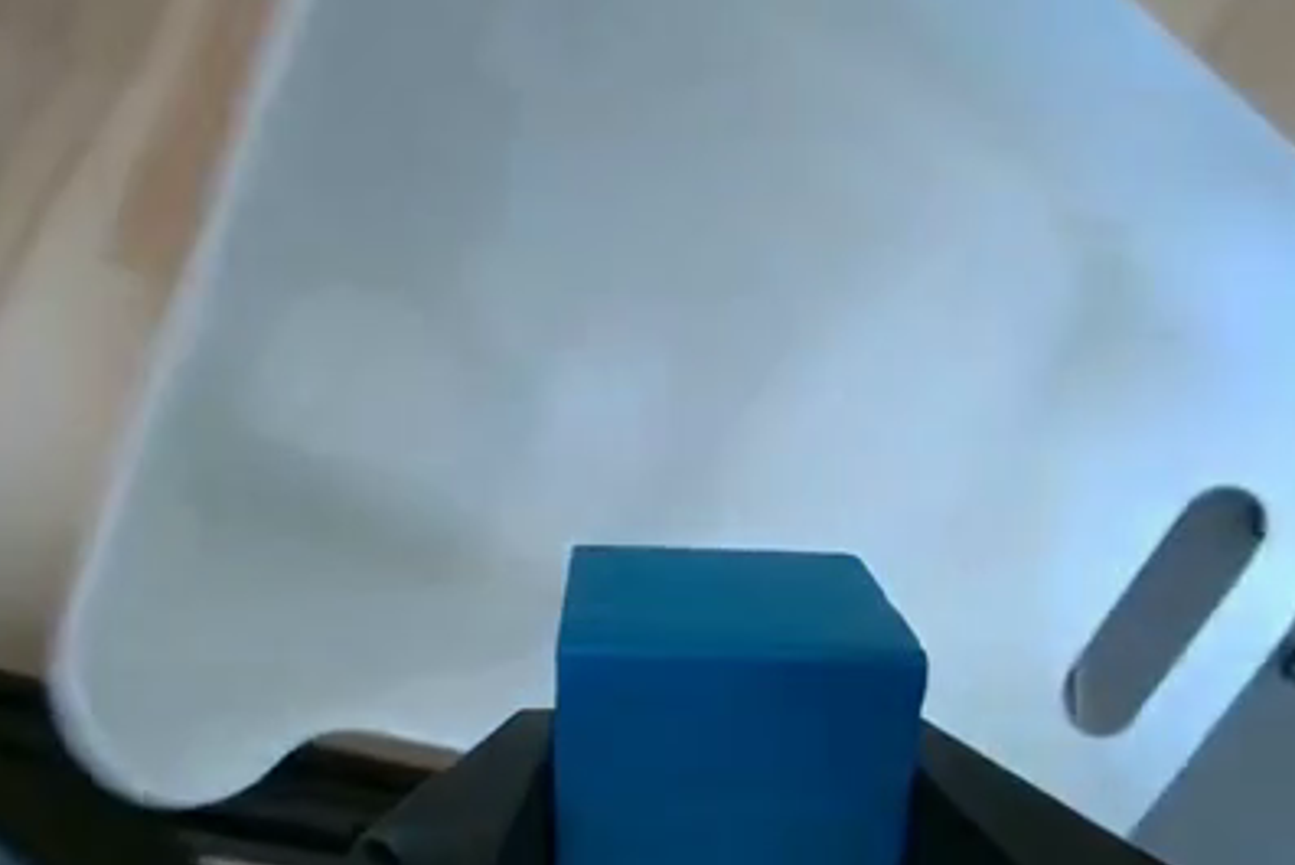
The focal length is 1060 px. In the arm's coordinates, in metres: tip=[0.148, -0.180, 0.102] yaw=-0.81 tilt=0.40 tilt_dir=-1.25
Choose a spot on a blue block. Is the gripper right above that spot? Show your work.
Blue block: at (735, 752)
Where the gripper would land: (718, 765)
Gap right in the image ≈ -0.006 m
Gap up in the image ≈ 0.014 m
Image right, in the arm's axes = (cos(yaw), sin(yaw)) = (cos(-0.81), sin(-0.81)) = (0.689, -0.724)
Image up, in the arm's axes = (-sin(yaw), cos(yaw)) = (0.724, 0.689)
Move = gap right * image right + gap up * image up = -0.006 * (0.689, -0.724) + 0.014 * (0.724, 0.689) = (0.006, 0.014) m
New position = tip + move = (0.148, -0.180) + (0.006, 0.014) = (0.154, -0.166) m
Distance to move = sqrt(0.006^2 + 0.014^2) = 0.015 m
Lined up (within 0.02 m)? 0.015 < 0.02, so yes
